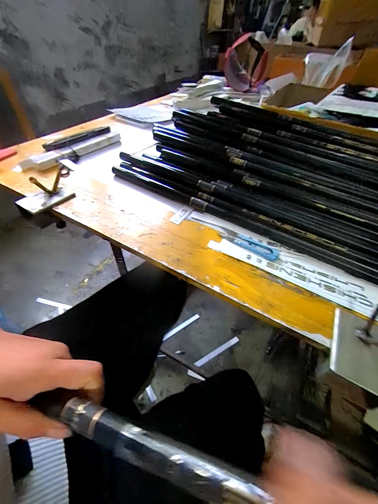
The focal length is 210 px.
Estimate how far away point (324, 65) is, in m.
0.762
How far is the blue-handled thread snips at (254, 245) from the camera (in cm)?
34.0
